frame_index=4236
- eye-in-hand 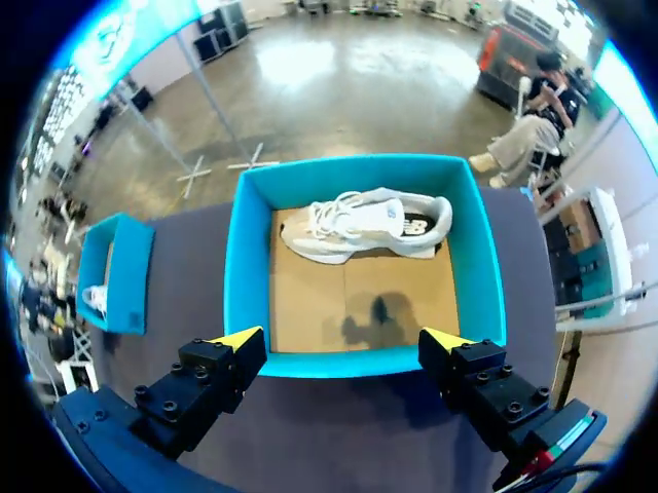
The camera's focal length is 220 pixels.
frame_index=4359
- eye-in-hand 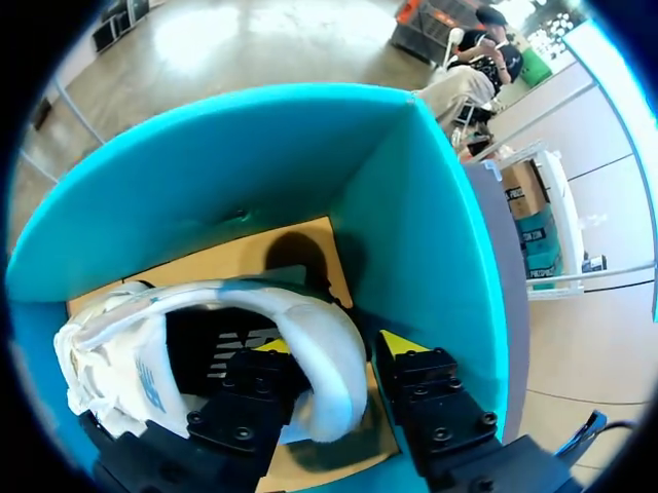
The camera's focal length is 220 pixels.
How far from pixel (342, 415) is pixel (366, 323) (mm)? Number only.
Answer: 114
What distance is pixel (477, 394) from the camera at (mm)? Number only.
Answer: 64
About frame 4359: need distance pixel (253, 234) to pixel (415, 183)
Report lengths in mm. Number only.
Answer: 137
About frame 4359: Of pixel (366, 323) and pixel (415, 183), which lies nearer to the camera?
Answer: pixel (415, 183)
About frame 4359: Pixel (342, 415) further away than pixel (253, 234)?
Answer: no
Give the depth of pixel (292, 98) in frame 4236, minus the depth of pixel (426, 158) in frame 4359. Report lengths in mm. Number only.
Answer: 1686
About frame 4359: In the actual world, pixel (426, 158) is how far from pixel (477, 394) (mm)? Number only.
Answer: 97
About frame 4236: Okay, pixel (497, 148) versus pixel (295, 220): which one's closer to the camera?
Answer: pixel (295, 220)
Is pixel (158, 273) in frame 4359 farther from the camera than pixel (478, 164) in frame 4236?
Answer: no
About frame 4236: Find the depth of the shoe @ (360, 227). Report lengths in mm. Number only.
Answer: 312
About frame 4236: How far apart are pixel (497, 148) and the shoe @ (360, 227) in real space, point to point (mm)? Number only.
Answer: 1437
